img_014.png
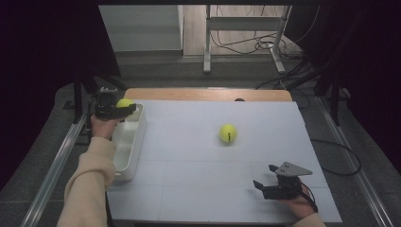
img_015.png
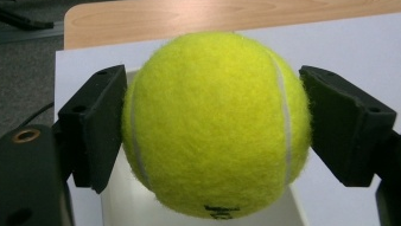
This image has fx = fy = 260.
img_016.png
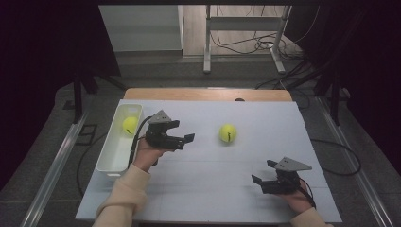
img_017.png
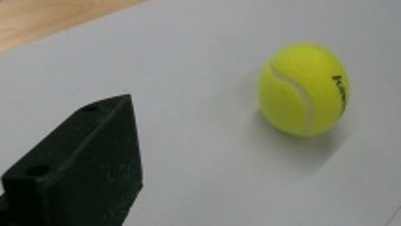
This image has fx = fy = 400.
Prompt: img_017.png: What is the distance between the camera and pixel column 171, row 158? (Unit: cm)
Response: 28.1 centimeters

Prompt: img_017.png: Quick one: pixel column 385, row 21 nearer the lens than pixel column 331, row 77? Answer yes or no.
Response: No

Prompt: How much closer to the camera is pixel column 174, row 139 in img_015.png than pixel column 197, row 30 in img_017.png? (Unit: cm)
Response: 32.7 centimeters

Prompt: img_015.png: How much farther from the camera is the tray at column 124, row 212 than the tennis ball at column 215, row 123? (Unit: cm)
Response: 13.6 centimeters

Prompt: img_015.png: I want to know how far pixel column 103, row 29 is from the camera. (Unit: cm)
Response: 32.9 centimeters

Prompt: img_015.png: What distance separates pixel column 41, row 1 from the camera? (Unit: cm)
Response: 123.4 centimeters

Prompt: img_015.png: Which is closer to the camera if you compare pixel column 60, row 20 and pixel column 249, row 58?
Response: Pixel column 249, row 58

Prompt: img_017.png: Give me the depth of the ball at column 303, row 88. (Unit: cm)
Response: 26.0 centimeters

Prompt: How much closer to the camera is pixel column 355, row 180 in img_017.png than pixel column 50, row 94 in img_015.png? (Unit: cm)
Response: 72.6 centimeters

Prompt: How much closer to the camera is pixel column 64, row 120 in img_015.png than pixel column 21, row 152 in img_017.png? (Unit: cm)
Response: 20.8 centimeters

